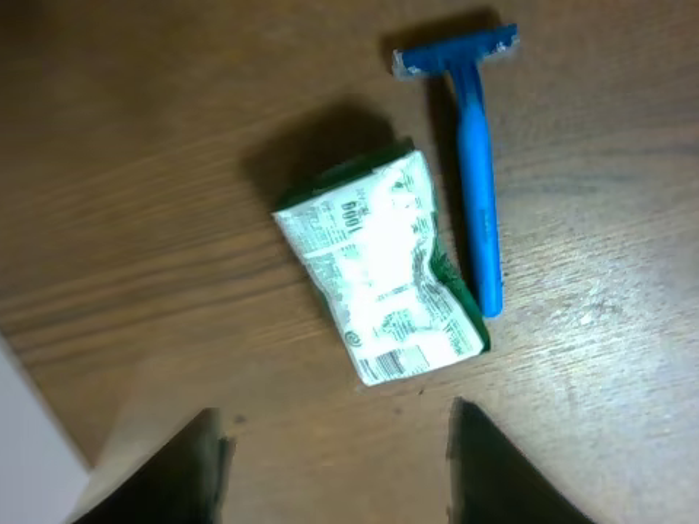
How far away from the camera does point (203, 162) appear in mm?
185

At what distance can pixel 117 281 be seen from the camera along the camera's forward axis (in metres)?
0.201

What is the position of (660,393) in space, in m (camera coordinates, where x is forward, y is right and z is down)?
(0.241, 0.152, 0.065)

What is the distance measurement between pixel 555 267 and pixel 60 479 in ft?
0.826

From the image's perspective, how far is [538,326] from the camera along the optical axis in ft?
0.731

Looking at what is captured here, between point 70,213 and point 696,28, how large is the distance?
0.251 m

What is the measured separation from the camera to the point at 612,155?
0.194 m

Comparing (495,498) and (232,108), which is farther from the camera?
(232,108)

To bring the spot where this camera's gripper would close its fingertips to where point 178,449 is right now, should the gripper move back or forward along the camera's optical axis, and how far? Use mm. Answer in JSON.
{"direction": "back", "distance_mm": 22}

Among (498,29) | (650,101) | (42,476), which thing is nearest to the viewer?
(498,29)

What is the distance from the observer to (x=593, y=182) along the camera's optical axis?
198mm

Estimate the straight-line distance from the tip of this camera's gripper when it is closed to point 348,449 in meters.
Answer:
0.161

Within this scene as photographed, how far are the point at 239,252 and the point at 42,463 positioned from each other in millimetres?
138

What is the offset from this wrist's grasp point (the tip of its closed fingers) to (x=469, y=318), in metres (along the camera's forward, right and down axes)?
(0.090, 0.052, -0.013)

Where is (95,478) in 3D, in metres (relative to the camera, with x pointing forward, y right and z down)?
(0.241, -0.135, 0.115)

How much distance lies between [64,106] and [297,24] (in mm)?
95

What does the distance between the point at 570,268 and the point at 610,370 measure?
0.061 m

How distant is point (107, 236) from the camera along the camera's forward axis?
19.3 cm

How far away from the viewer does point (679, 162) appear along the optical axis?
198 mm

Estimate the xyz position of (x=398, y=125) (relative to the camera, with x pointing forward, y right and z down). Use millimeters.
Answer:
(185, 19, -53)

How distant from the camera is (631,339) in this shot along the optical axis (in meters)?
0.228

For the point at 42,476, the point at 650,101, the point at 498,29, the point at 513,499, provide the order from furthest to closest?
the point at 42,476
the point at 650,101
the point at 498,29
the point at 513,499

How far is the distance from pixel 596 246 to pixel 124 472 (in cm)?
25.6

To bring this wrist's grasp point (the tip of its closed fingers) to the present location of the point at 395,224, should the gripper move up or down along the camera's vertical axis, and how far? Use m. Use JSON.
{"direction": "up", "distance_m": 0.048}

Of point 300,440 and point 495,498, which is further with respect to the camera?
point 300,440

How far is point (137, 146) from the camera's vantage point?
18.1 centimetres

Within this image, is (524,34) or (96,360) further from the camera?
(96,360)
